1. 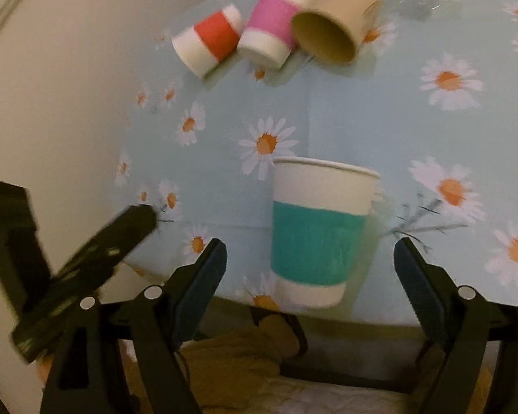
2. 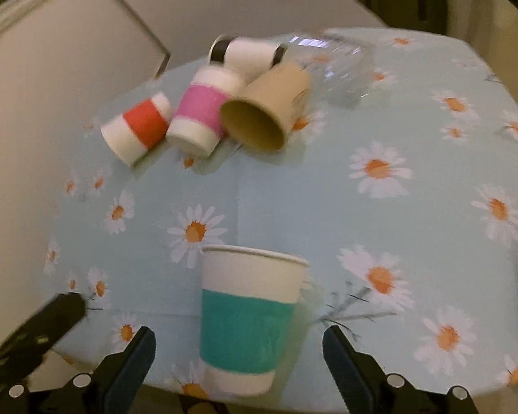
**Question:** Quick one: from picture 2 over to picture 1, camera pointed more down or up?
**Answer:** down

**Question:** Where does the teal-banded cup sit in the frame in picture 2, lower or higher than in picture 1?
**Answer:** lower

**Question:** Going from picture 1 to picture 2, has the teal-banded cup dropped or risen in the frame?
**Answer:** dropped

